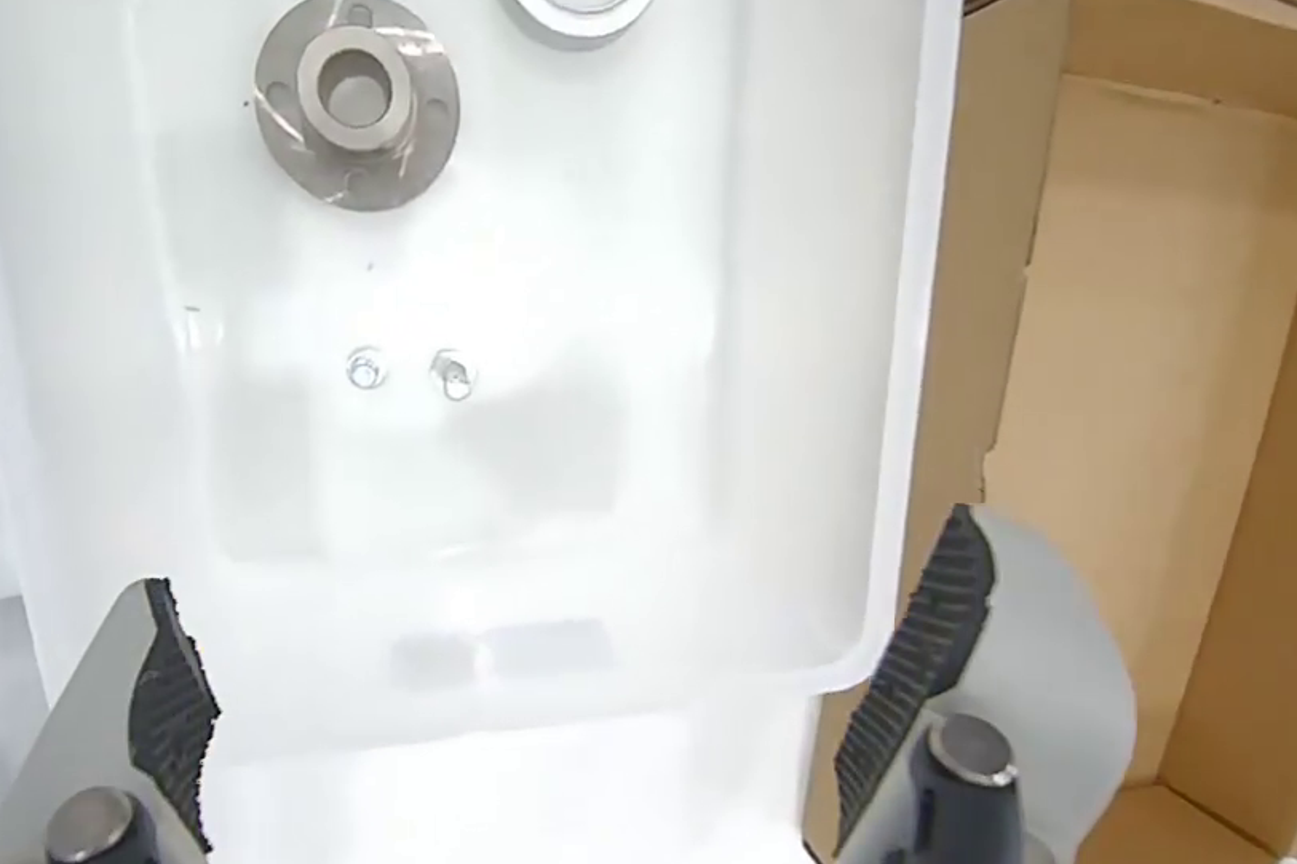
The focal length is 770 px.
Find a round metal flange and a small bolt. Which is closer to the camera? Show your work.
Round metal flange: at (353, 160), depth ≈ 20.9 cm
Small bolt: at (454, 371), depth ≈ 24.8 cm
Depths: 20.9 < 24.8
Closer: round metal flange
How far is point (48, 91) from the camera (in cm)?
20.2
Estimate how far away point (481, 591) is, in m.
0.275
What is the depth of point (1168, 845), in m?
0.329
